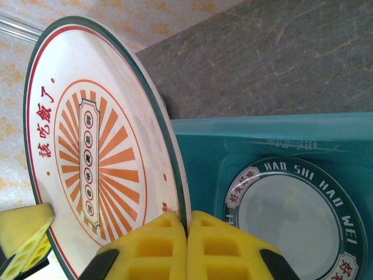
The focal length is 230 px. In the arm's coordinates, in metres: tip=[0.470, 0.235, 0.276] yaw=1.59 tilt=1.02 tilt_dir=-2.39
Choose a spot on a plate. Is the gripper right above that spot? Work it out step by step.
Plate: at (99, 146)
Where the gripper would land: (345, 202)
Error right in the image ~ -0.063 m
Error up in the image ~ 0.039 m
Image right, in the arm's axes = (cos(yaw), sin(yaw)) = (cos(1.59), sin(1.59)) = (-0.019, 1.000)
Image up, in the arm's axes = (-sin(yaw), cos(yaw)) = (-1.000, -0.019)
Move = error right * image right + error up * image up = -0.063 * (-0.019, 1.000) + 0.039 * (-1.000, -0.019) = (-0.038, -0.064) m
Target = tip + move = (0.470, 0.235) + (-0.038, -0.064) = (0.432, 0.171) m
Length of the move = sqrt((-0.038)**2 + (-0.064)**2) = 0.074 m
Lined up (within 0.02 m)? 0.074 >= 0.02, so no
